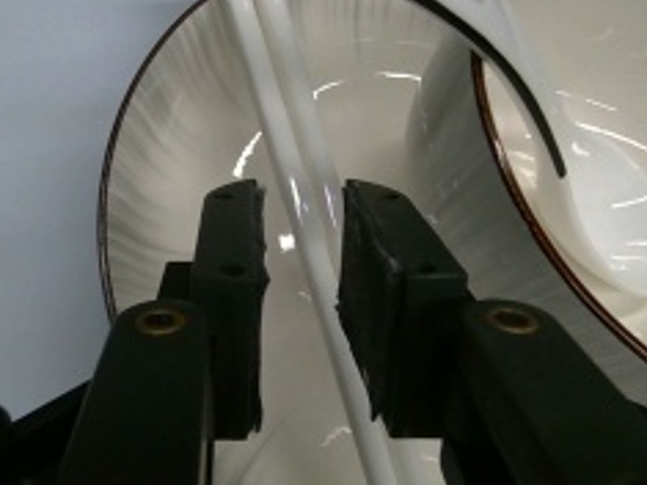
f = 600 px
Which of the plate at (161, 161) and the white spoon at (518, 78) is at the greater distance from the camera?
That's the plate.

Which of point (111, 37) and point (422, 147) is at the greater distance from the camera?
That's point (111, 37).

Which of point (428, 307) and point (9, 111) is at the greater distance from the camera?
That's point (9, 111).

Which of point (441, 150) and point (105, 130) is at the greater distance from the camera?
That's point (105, 130).

